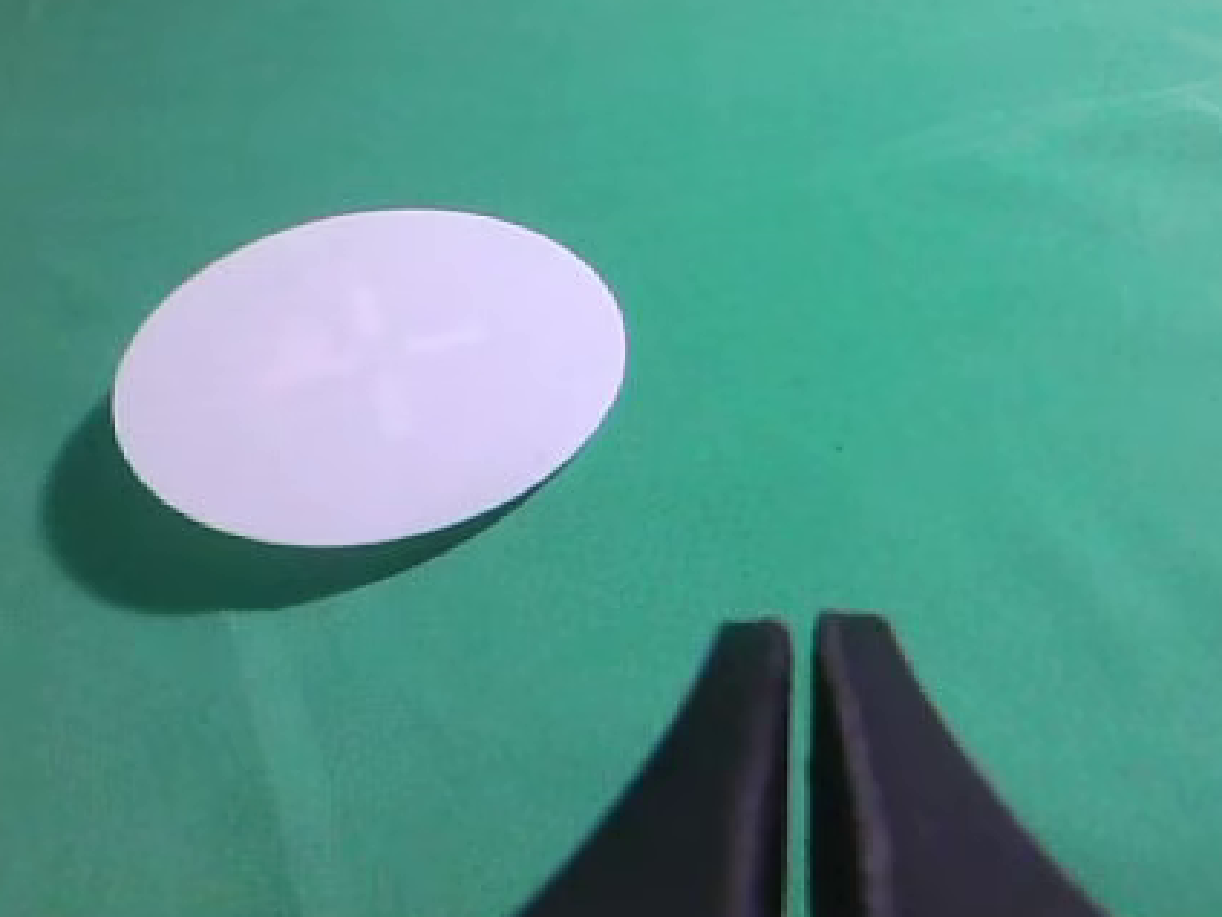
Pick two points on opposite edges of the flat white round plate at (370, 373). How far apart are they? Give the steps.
Real span ≈ 12.0 cm
Edge pixels: (113, 420), (628, 335)
Span in the image = √((628 - 113)² + (420 - 335)²) = 522 px
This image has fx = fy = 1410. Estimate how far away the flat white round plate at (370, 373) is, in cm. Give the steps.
Depth = focal length · real span / span in the image = 1410 · 12.0 / 522 = 32.4 cm
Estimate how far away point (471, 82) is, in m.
0.46
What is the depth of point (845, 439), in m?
0.32
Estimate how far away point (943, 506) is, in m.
0.30
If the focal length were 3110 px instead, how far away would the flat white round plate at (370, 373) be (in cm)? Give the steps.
Depth = focal length · real span / span in the image = 3110 · 12.0 / 522 = 71.5 cm
